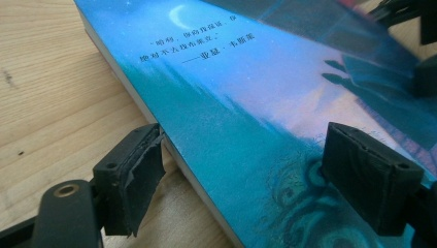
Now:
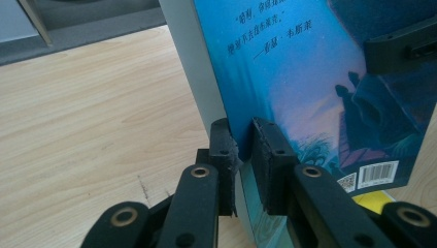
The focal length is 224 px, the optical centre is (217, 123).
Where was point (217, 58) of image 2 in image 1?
moved
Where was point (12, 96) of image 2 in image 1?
out of view
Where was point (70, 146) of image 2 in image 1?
out of view
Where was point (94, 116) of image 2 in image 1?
out of view
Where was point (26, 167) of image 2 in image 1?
out of view
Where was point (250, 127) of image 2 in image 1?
moved
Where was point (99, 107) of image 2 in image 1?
out of view
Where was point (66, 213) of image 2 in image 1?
out of view
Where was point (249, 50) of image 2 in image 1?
moved
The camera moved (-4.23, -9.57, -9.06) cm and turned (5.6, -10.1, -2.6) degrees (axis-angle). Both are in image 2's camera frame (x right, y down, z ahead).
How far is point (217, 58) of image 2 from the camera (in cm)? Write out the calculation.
In image 1: it moved, so can't triangulate
Estimated depth ≈ 8.4 cm
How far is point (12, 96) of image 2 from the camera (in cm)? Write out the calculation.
In image 1: out of view, so can't triangulate
Estimated depth ≈ 29.8 cm
